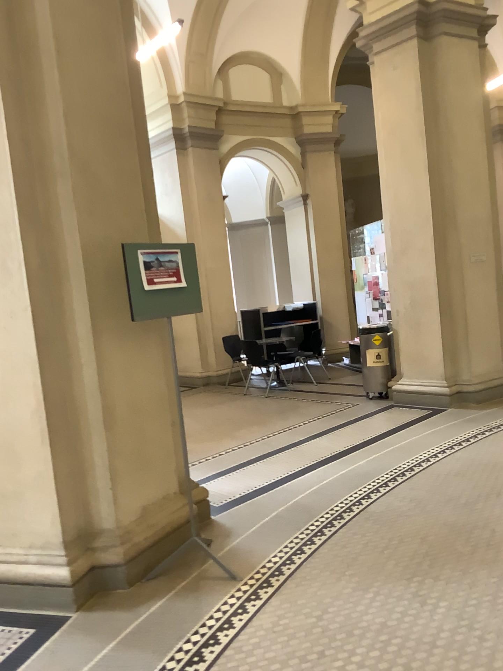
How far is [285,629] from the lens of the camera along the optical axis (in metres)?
2.44

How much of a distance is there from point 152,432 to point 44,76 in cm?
201

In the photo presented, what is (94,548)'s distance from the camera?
9.82 ft

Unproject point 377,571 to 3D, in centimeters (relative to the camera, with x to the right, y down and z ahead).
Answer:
(64, 121, 283)

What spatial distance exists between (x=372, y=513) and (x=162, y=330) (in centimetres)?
176

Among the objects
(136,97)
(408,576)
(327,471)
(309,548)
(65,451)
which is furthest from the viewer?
(327,471)

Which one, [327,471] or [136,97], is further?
[327,471]

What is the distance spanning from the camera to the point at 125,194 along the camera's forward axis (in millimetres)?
3273

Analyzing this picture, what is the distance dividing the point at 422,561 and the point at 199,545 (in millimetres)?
1274

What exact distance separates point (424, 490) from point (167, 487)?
5.80 feet

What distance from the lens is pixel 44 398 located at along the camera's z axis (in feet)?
9.27

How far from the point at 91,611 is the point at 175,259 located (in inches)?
72.8

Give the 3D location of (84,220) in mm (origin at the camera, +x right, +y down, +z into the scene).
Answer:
(-901, -605, 2965)

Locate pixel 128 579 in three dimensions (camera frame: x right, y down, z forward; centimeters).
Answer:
(-66, 131, 296)

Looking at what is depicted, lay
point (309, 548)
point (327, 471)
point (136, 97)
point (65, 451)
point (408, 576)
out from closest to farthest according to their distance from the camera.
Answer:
point (408, 576) < point (65, 451) < point (309, 548) < point (136, 97) < point (327, 471)

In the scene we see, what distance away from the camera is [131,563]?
9.78 ft

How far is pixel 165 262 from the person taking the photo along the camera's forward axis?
3.00m

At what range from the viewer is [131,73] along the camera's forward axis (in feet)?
11.5

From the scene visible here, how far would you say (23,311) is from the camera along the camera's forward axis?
2.83m

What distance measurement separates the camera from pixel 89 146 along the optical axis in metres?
3.03

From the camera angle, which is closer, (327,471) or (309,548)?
(309,548)

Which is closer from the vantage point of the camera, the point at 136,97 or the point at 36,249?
the point at 36,249

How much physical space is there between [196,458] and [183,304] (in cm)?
230
